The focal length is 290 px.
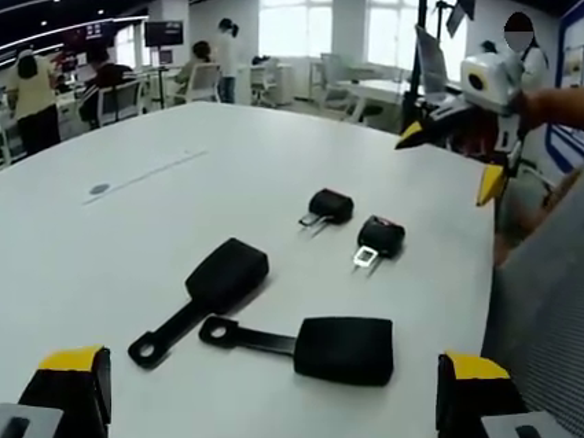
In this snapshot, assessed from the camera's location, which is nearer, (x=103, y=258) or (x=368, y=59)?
(x=103, y=258)

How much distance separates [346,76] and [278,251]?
3.188 m

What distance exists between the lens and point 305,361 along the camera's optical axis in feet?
0.652

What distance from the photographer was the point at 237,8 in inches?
178.27

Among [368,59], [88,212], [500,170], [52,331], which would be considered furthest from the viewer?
[368,59]

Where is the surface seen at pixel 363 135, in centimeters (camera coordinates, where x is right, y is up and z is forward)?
(19.3, 22.2, 73.9)

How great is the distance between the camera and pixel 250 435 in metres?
0.164

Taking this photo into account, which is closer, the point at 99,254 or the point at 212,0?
the point at 99,254

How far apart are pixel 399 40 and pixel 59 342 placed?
456.4 cm

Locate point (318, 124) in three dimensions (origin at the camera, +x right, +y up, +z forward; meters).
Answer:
(0.078, 0.272, 0.806)

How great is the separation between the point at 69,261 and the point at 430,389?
425 millimetres

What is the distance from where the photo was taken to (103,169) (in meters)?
0.532

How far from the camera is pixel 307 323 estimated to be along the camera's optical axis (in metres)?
0.223

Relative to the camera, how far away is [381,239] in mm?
325

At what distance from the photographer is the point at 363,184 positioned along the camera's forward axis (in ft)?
1.611

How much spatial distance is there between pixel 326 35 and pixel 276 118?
13.575 ft

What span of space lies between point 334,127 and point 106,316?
0.727 m

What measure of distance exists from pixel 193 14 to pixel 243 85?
3411mm

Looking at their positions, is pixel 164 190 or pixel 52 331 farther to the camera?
pixel 164 190

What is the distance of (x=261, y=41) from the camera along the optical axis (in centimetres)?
461.1

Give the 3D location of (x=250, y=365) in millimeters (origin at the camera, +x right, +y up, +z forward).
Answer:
(-32, -120, 214)

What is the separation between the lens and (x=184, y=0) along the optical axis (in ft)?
14.826

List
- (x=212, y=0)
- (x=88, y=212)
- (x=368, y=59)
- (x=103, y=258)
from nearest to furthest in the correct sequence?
(x=103, y=258) < (x=88, y=212) < (x=368, y=59) < (x=212, y=0)
